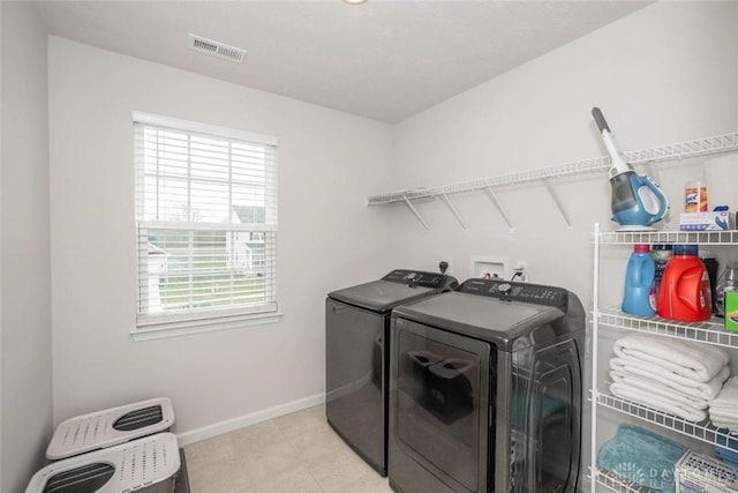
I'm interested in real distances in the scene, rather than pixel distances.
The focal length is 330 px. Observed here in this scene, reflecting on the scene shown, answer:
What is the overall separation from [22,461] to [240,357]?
1165 millimetres

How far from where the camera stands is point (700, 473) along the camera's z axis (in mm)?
1223

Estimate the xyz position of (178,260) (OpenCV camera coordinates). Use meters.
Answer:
(-1.27, 0.09, 2.22)

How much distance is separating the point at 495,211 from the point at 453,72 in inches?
38.1

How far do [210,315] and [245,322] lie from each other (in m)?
0.25

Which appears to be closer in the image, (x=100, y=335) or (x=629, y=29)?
(x=629, y=29)

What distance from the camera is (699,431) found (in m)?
1.33

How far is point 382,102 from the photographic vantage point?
2691 millimetres

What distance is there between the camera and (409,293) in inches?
85.2

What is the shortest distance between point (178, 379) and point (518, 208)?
2502 millimetres

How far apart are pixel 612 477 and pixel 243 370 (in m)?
2.23

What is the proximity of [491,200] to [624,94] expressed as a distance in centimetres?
84

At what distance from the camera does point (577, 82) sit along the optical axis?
185 centimetres

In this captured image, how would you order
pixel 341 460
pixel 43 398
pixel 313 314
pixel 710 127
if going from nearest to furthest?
pixel 710 127, pixel 43 398, pixel 341 460, pixel 313 314

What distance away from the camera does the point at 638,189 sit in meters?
1.35

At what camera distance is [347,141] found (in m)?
2.94

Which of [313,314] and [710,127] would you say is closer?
[710,127]

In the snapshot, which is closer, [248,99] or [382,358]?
[382,358]

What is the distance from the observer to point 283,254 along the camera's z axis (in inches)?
103

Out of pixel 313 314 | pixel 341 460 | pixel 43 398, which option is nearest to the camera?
pixel 43 398

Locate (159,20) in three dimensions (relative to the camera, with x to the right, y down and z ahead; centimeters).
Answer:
(-108, -116, 171)

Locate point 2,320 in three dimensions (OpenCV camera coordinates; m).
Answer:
(-1.33, 0.27, 1.21)

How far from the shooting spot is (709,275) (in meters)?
1.34
